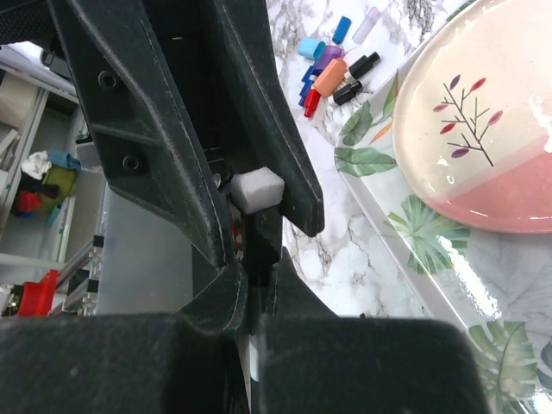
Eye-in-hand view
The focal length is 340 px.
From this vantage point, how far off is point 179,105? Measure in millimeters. 87 mm.
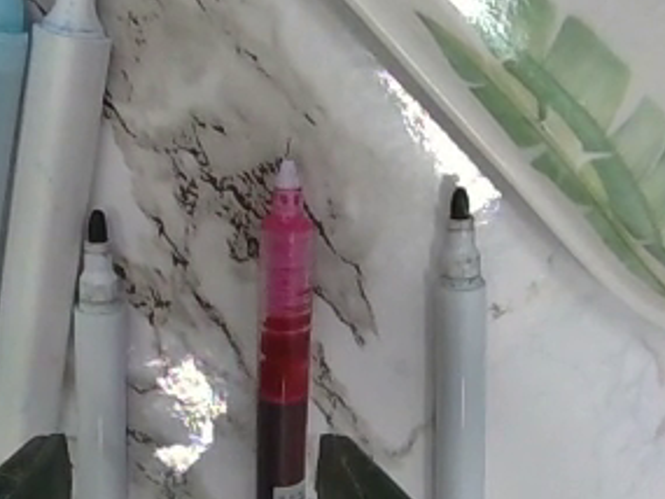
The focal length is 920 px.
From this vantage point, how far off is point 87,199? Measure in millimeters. 153 mm.
